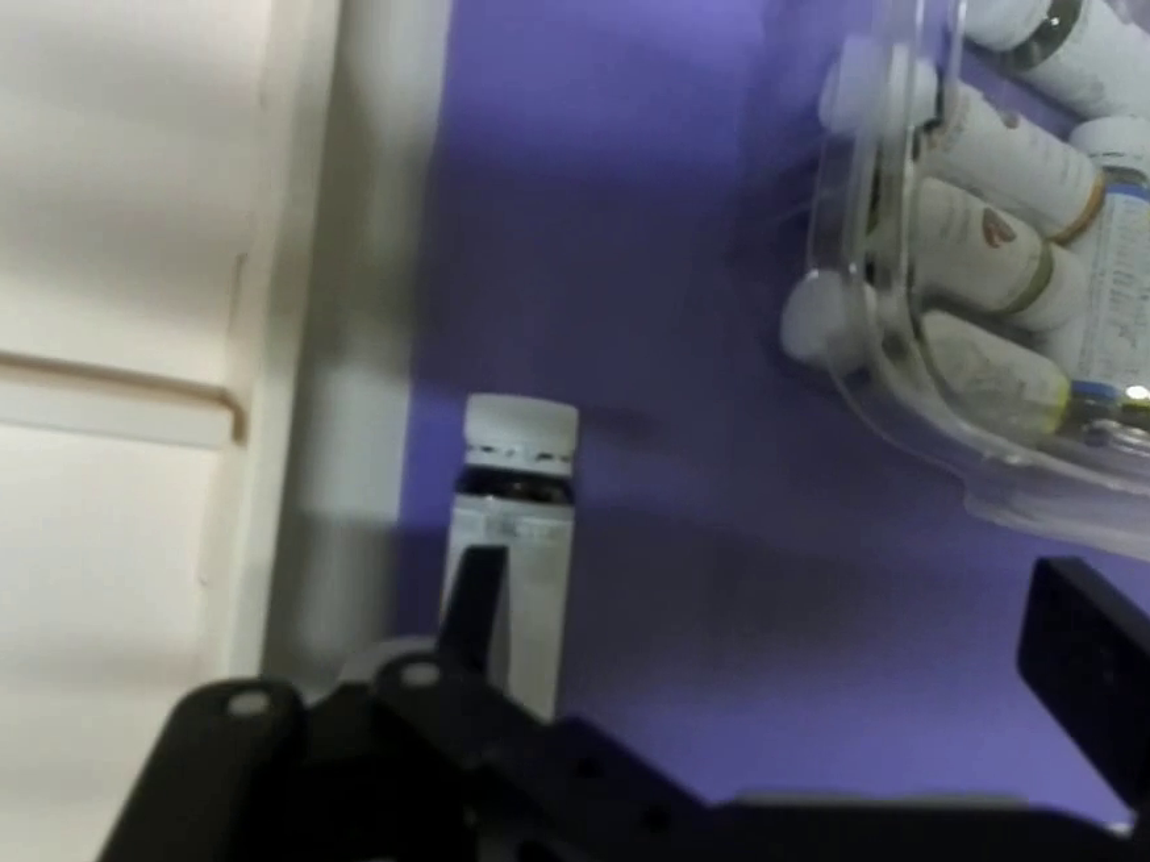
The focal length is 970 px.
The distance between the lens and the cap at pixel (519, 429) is 18.5 cm.
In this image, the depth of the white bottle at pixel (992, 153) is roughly 22.9 cm.
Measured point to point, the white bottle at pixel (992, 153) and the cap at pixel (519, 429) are 13.5 cm apart.
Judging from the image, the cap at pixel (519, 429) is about 2.2 cm long.
